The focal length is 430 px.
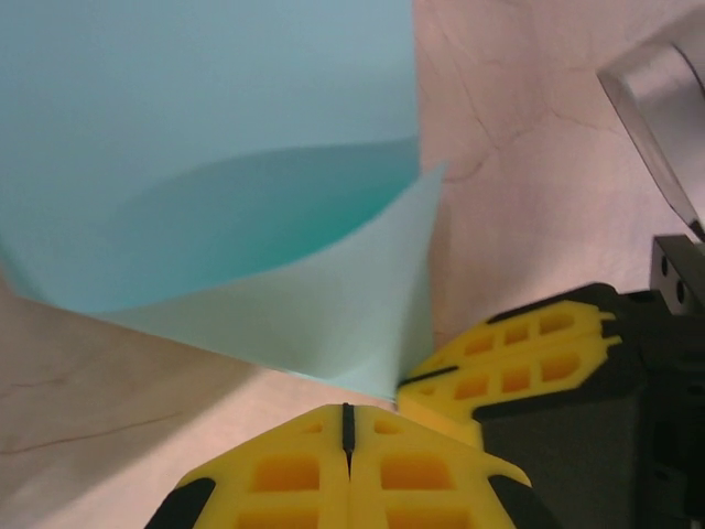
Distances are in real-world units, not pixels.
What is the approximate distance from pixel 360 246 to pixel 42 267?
2.73 inches

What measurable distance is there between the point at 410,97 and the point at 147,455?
4.19 inches

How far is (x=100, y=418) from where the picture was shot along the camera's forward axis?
0.084m

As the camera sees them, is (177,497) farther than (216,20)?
No

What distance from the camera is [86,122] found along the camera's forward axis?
0.233 feet

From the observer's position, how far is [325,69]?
97 millimetres

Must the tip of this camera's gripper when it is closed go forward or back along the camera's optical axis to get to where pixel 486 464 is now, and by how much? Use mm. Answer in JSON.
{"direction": "back", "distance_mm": 28}

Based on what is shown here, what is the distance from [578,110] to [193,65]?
15.7 cm

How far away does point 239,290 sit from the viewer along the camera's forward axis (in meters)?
0.096

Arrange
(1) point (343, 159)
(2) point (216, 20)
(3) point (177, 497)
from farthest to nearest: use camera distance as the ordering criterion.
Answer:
(1) point (343, 159) → (2) point (216, 20) → (3) point (177, 497)

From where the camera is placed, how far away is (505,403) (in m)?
0.105

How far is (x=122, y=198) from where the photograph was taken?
77 millimetres

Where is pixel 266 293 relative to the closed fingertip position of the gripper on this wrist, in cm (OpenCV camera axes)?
(-1.9, -2.9, 0.7)

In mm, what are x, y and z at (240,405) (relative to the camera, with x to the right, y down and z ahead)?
(-25, 33, 104)

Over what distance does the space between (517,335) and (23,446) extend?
12.4 centimetres

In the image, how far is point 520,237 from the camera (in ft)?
0.550

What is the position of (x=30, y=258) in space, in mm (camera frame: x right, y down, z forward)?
(-52, -1, 71)

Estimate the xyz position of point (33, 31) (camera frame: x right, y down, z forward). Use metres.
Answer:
(-0.047, -0.035, 0.064)

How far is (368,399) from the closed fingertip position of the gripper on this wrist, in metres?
0.042

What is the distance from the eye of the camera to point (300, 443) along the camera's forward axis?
73 mm

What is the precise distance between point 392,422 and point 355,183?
5.9 centimetres

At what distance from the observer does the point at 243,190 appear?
0.300ft

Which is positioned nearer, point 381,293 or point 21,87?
point 21,87

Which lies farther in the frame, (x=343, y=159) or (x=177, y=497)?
(x=343, y=159)

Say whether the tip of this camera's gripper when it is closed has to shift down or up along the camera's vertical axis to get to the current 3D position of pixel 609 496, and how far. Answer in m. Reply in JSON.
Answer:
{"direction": "down", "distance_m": 0.018}

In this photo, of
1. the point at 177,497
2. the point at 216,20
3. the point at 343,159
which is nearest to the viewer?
the point at 177,497

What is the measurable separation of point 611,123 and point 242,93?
7.14 inches
